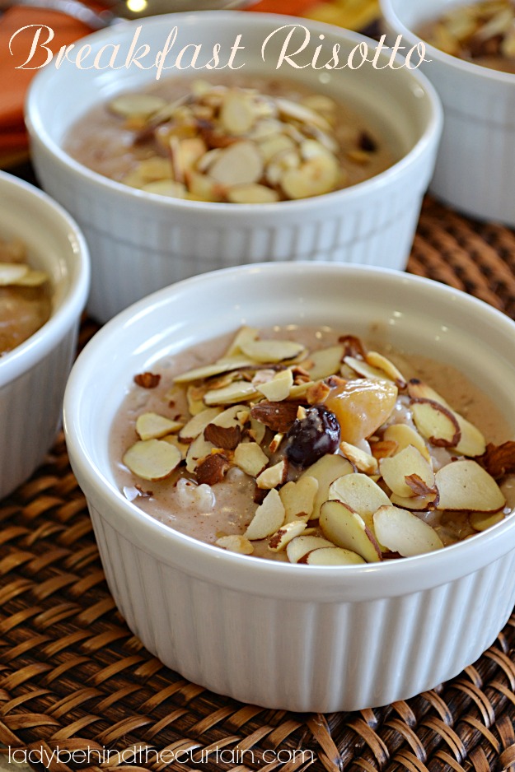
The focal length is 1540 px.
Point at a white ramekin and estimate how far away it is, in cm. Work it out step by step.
Pixel: (221, 229)
Endpoints: (39, 176), (435, 153)
Size in pixels = √((435 - 39)² + (176 - 153)²) = 397 px
Physical size ≈ 9.9 cm
Distance = focal length × physical size / size in pixels = 1540 × 9.9 / 397 = 38.4 cm
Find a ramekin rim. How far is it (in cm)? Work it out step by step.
Pixel: (245, 208)
Endpoints: (35, 139), (440, 129)
Size in pixels = √((440 - 35)² + (139 - 129)²) = 405 px
Physical size ≈ 9.9 cm
Distance = focal length × physical size / size in pixels = 1540 × 9.9 / 405 = 37.6 cm
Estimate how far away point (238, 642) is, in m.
0.290
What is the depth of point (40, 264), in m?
0.366
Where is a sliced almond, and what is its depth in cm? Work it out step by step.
Pixel: (468, 488)
Endpoints: (435, 476), (505, 501)
Size in pixels = √((505 - 435)² + (501 - 476)²) = 74 px
Physical size ≈ 1.5 cm
Distance = focal length × physical size / size in pixels = 1540 × 1.5 / 74 = 31.2 cm
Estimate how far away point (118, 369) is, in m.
0.331
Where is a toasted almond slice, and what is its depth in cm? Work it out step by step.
Pixel: (213, 369)
Endpoints: (174, 380), (249, 360)
Size in pixels = √((249 - 174)² + (380 - 360)²) = 78 px
Physical size ≈ 1.7 cm
Distance = focal length × physical size / size in pixels = 1540 × 1.7 / 78 = 33.6 cm
